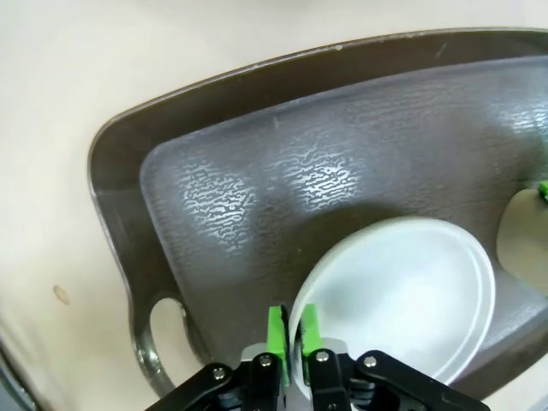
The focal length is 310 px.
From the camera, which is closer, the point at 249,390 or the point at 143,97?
the point at 249,390

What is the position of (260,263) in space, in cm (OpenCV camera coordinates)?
(-0.4, 2.9, 17.6)

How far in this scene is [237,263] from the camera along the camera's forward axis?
174 mm

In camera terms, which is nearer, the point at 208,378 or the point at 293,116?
the point at 208,378

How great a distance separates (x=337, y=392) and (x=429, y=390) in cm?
2.8

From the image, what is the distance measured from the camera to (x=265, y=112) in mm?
159

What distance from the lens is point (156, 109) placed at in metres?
0.14

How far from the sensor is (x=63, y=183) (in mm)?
149

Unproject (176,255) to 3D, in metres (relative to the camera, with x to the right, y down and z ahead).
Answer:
(-0.051, 0.024, 0.167)

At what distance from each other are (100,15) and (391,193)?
7.97 inches

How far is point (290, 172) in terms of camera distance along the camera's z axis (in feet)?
0.55

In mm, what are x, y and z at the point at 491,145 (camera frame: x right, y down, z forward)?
(163, -49, 183)

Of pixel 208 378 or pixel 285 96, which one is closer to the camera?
pixel 208 378

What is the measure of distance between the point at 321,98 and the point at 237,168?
60 mm

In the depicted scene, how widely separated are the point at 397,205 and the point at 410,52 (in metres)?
0.10

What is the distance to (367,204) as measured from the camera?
178 millimetres

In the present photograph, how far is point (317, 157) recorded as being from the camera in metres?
0.17

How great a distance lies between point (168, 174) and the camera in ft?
0.51

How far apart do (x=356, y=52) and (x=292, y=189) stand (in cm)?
8.7

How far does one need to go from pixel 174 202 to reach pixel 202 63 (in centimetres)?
7.5

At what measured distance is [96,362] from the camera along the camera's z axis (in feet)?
0.57
